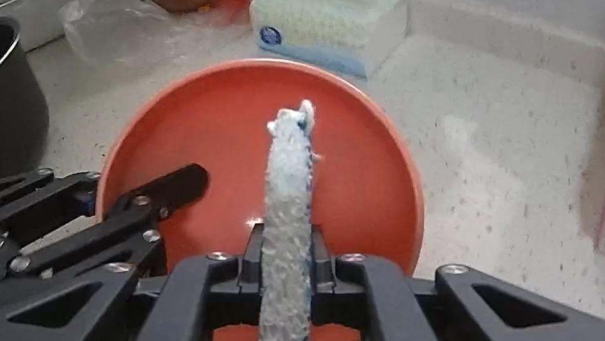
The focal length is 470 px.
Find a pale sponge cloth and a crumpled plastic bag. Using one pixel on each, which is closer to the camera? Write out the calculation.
Pale sponge cloth: at (289, 183), depth ≈ 12.3 cm
Crumpled plastic bag: at (155, 2), depth ≈ 53.0 cm
Comparison: 12.3 < 53.0
Answer: pale sponge cloth
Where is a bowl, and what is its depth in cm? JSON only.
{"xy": [223, 133], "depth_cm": 23.5}
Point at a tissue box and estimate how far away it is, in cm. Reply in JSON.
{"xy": [329, 27], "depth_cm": 40.8}
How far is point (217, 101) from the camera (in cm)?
22.9
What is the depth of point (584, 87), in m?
0.364
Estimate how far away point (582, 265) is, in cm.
24.3
